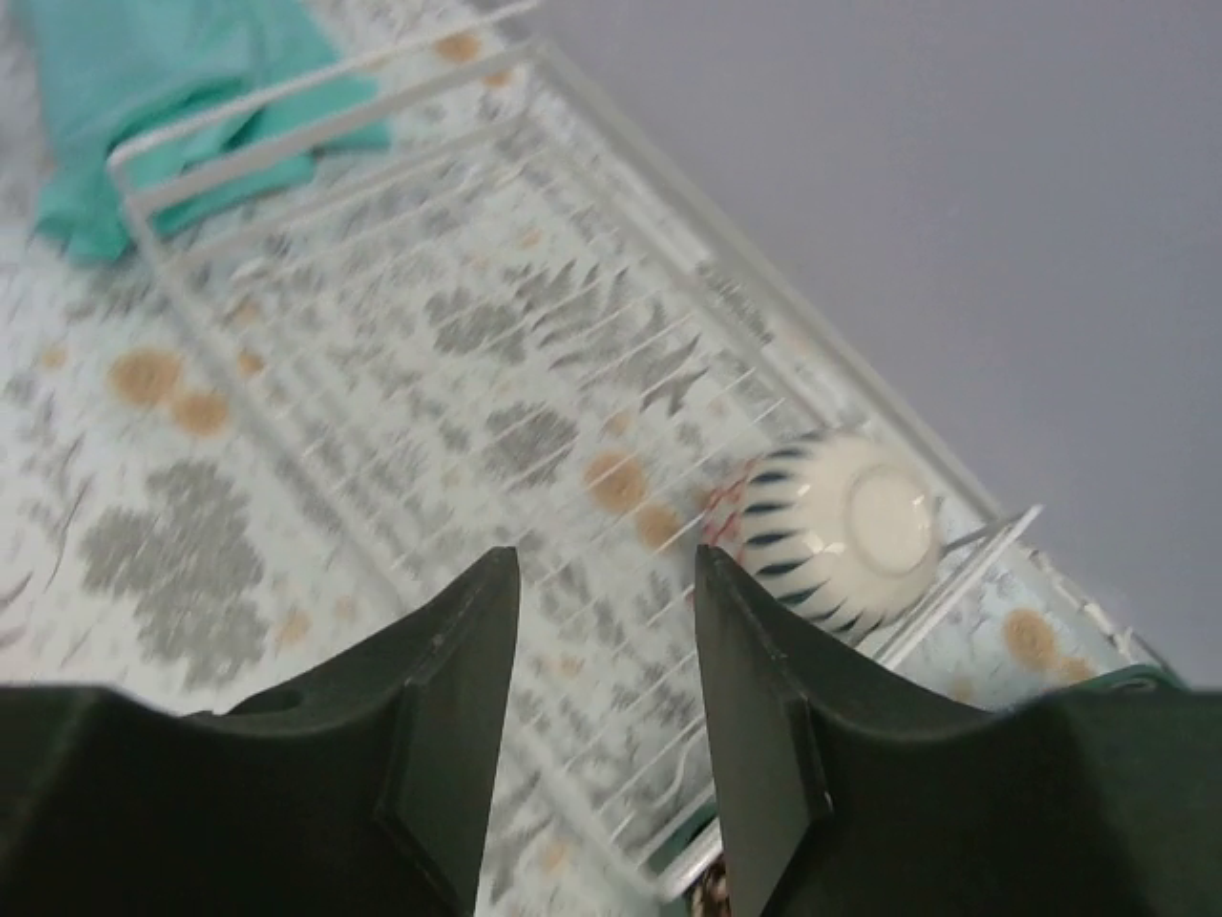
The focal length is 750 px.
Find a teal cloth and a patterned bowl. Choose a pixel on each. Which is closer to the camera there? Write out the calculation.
Teal cloth: pixel (128, 67), depth ~ 50.1 cm
Patterned bowl: pixel (825, 516), depth ~ 36.1 cm
Depths: 36.1 < 50.1
Closer to the camera: patterned bowl
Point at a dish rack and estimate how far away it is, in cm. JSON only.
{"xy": [489, 323], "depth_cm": 50.2}
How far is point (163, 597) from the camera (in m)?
0.397
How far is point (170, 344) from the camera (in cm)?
45.3
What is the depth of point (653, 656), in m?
0.437
